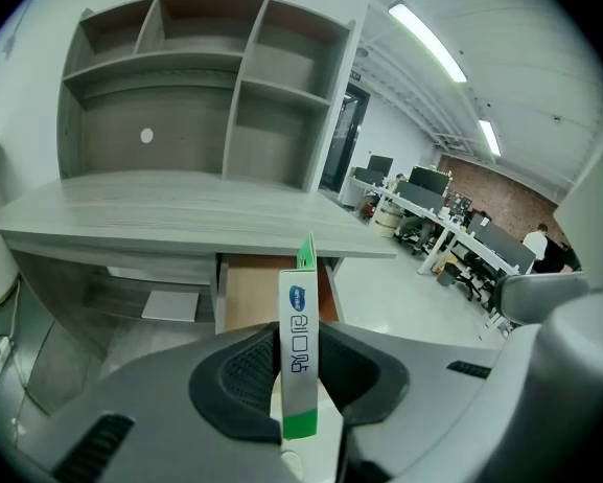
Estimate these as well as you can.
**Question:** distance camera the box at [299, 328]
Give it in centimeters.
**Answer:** about 9.4 cm

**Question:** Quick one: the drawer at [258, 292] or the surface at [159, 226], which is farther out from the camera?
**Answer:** the drawer at [258, 292]

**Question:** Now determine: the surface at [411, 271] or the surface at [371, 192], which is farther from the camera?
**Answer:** the surface at [371, 192]

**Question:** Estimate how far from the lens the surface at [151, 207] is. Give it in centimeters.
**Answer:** about 17.8 cm

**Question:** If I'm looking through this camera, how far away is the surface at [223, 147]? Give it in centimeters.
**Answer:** about 44.7 cm

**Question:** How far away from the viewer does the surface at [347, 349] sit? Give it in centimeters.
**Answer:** about 7.2 cm

